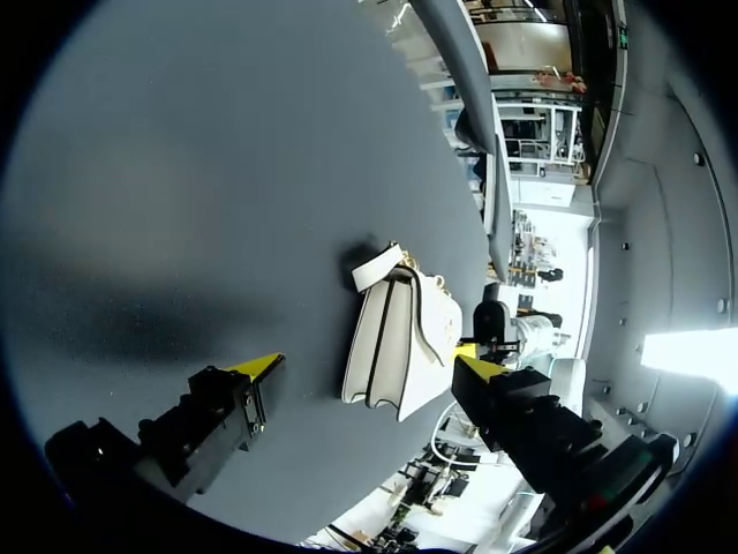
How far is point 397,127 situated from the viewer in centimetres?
24.6

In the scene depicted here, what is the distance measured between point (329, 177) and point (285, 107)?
65 millimetres

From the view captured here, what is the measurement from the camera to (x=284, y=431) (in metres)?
0.164

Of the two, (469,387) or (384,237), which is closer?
(469,387)

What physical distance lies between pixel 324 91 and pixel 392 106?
11.2 centimetres

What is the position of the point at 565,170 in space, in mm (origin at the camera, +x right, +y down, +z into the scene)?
(3968, -2103, 3381)

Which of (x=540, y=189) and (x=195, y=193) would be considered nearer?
(x=195, y=193)

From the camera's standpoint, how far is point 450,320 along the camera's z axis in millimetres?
274

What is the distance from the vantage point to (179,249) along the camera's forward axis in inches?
3.81

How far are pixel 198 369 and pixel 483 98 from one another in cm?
128.4

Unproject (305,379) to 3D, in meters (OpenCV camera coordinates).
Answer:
(-0.051, 0.084, 0.180)

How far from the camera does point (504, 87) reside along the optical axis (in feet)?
5.947

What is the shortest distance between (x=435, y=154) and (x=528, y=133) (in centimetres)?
410.9

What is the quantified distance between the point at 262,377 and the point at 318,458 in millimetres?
197

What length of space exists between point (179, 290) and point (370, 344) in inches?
6.30

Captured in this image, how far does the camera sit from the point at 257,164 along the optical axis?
127mm

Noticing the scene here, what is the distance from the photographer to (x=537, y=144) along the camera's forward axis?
2972 millimetres

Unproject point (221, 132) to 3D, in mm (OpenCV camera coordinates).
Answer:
(-83, -80, 102)

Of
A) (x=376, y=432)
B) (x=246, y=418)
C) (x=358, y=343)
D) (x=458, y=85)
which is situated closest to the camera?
(x=246, y=418)

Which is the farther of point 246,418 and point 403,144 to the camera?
point 403,144

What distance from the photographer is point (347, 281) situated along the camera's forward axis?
210mm

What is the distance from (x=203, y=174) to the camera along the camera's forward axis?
0.100 m

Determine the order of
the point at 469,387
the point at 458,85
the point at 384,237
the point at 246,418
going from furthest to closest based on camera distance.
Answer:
the point at 458,85 → the point at 384,237 → the point at 469,387 → the point at 246,418
